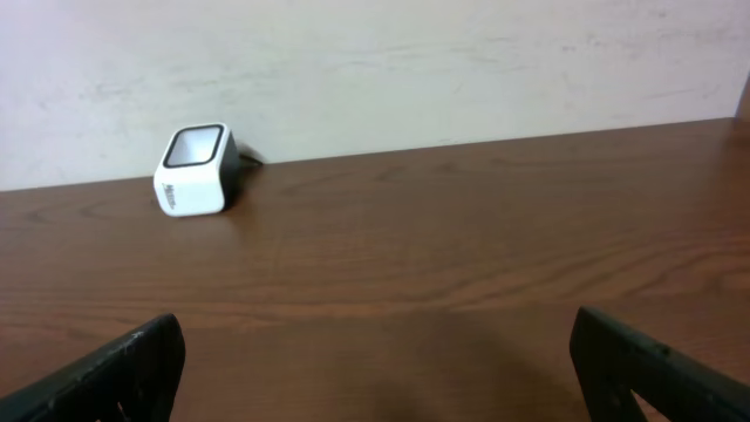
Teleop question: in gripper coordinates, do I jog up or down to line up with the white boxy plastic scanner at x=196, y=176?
down
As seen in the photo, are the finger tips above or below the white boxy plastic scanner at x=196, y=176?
below
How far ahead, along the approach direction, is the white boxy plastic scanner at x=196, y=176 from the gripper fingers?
36.8 centimeters
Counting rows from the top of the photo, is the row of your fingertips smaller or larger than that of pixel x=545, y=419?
smaller
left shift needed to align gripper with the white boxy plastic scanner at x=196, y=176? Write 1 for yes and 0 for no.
1
